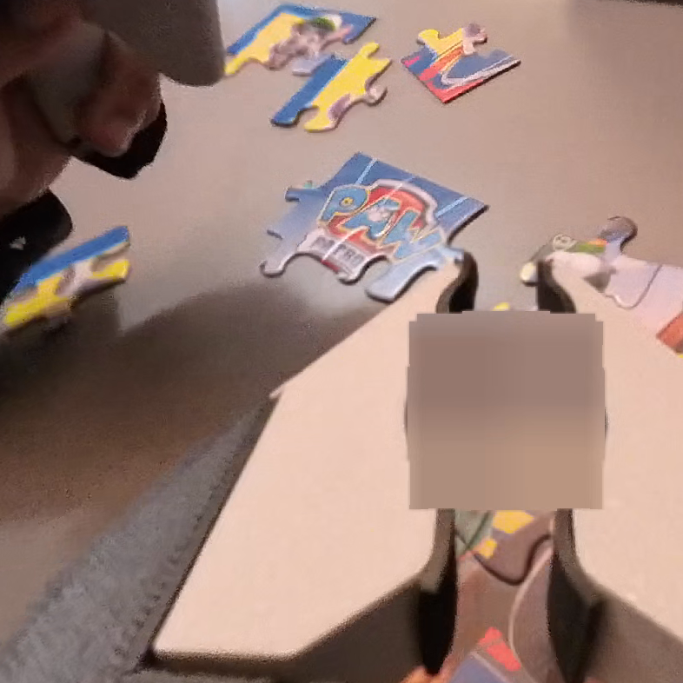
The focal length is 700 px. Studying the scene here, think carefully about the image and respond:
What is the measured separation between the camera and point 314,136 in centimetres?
36.7

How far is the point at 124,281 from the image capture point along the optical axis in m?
0.351

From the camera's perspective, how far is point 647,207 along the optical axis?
0.242 metres

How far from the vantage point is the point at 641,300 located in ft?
0.719

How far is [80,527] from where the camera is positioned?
0.268 meters

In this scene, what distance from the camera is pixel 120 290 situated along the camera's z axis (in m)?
0.348

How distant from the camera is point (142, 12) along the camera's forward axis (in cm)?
20.7

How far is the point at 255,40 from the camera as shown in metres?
0.461

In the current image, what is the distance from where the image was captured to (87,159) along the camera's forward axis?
0.285 meters
